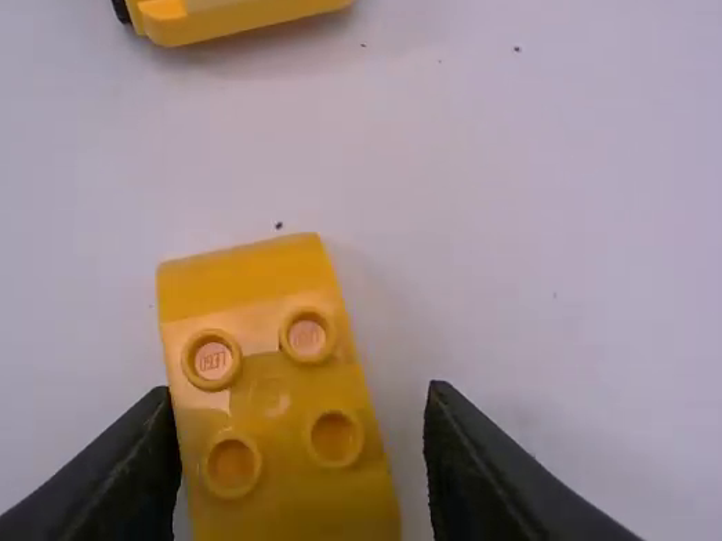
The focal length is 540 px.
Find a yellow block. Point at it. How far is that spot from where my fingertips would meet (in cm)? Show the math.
Where the fingertips would meet: at (303, 414), depth ≈ 9.5 cm
Yellow block: at (285, 461), depth ≈ 8.2 cm
Ahead = object depth - fingertip depth = 8.2 - 9.5 = -1.3 cm
Right of the fingertips ≈ -0.3 cm
Down from the fingertips ≈ 0.2 cm
Distance = √(ahead² + right² + down²) = √((-1.3)² + (-0.3)² + 0.2²) = 1.3 cm
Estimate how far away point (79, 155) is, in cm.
12.4
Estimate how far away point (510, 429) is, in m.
0.11
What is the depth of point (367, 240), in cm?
11.9
